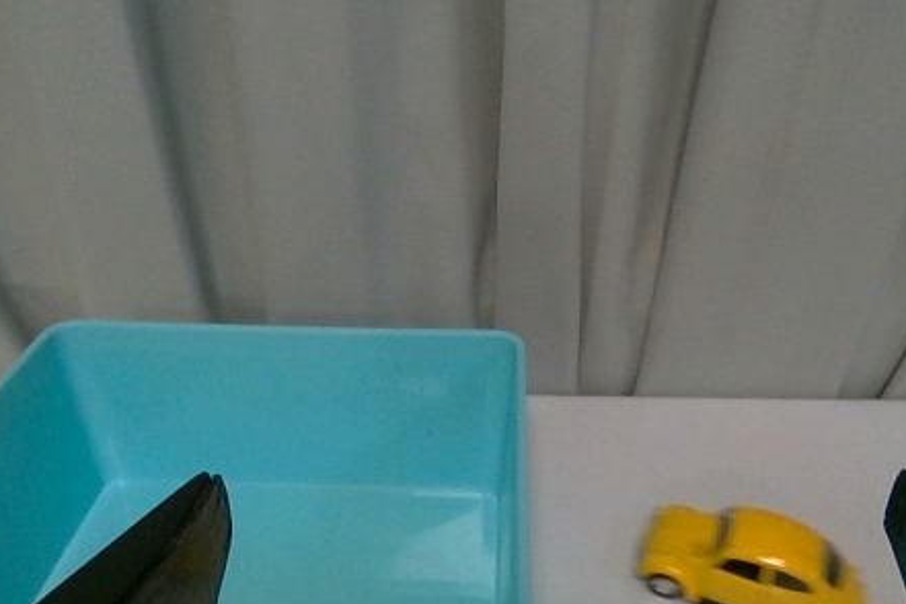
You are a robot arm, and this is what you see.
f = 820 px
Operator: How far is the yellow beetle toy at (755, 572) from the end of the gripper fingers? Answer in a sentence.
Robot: The yellow beetle toy at (755, 572) lies roughly 0.329 m from the fingertips.
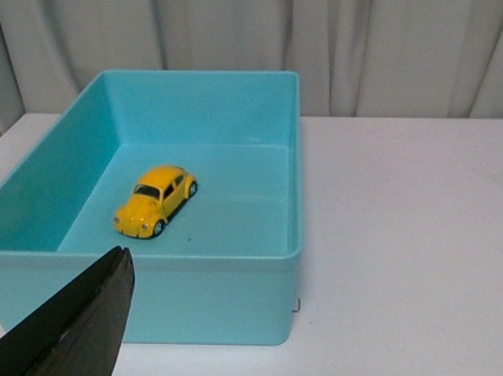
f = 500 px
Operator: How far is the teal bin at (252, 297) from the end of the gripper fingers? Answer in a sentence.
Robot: The teal bin at (252, 297) lies roughly 0.248 m from the fingertips.
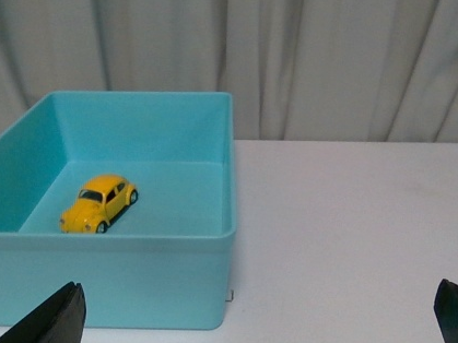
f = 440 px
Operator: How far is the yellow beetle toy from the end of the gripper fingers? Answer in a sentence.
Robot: The yellow beetle toy lies roughly 0.373 m from the fingertips.
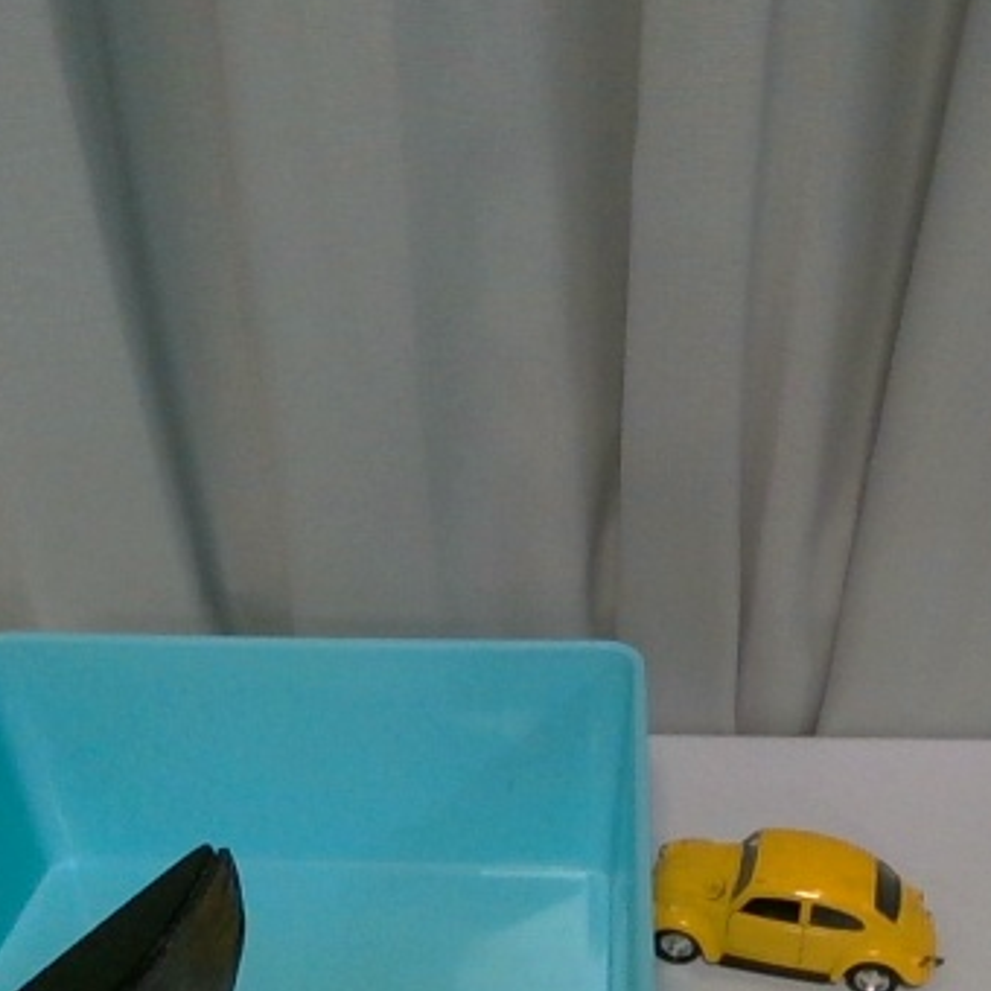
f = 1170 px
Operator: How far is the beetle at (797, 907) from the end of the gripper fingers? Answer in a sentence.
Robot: The beetle at (797, 907) lies roughly 0.313 m from the fingertips.
